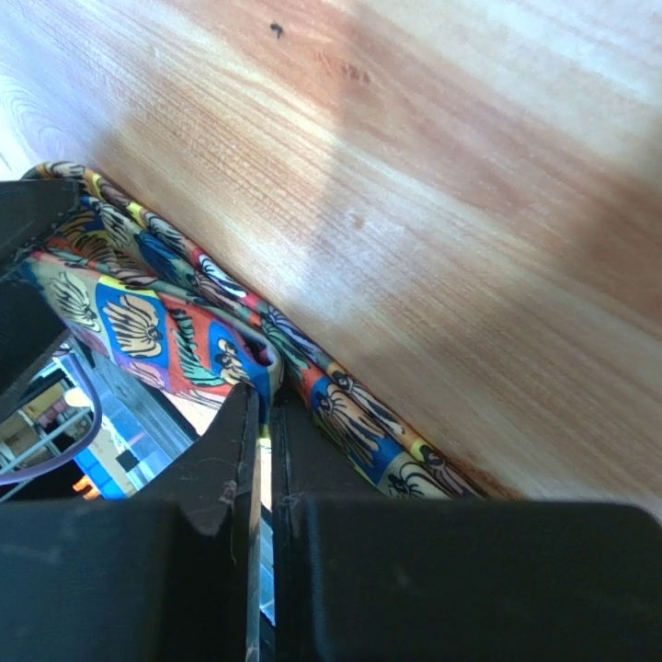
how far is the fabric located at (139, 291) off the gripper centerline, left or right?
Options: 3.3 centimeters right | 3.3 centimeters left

3.3 centimeters left

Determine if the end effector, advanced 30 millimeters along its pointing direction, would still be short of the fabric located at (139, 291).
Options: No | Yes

No

